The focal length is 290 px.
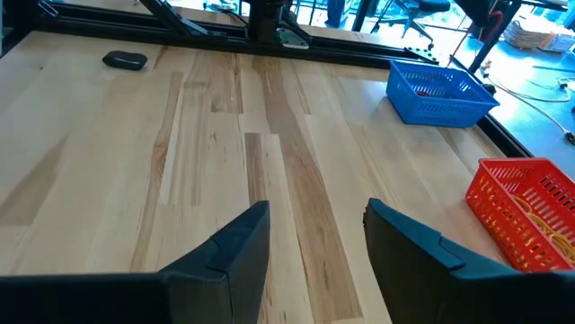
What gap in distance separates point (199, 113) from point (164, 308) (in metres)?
0.374

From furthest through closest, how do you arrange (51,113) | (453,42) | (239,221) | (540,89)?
(453,42) > (540,89) > (51,113) > (239,221)

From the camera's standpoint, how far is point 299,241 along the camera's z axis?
279mm

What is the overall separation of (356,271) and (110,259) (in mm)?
209

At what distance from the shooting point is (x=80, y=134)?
31.9 cm

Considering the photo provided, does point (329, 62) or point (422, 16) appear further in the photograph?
point (422, 16)

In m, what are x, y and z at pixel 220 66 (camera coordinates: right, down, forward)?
(-0.121, -0.159, 0.482)

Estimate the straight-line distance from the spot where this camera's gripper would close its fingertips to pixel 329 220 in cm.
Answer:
20.1

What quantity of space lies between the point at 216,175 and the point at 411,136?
29.8cm

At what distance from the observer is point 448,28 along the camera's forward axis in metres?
3.483

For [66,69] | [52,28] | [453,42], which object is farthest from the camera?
[453,42]

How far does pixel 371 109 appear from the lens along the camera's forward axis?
476mm

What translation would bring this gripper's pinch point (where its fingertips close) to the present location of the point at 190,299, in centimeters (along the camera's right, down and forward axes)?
(-2.5, 0.1, -6.9)

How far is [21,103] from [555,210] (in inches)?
25.34

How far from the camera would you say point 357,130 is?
42.7cm

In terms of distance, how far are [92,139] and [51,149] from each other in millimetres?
37

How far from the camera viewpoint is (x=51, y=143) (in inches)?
11.93

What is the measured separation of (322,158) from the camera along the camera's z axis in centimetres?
36.9

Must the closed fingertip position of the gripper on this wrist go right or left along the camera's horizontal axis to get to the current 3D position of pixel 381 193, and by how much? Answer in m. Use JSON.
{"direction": "right", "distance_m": 0.093}

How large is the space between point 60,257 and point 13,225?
0.172ft

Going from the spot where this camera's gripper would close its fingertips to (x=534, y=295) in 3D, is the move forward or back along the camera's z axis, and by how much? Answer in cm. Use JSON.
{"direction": "back", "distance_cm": 7.0}

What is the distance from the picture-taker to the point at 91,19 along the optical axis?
0.475 meters

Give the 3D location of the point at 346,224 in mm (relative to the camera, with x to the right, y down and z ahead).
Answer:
(55, 65, 304)

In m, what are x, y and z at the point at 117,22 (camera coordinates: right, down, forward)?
(-0.300, -0.238, 0.491)

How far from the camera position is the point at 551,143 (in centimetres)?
225.3

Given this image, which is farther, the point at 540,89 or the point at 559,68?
the point at 559,68
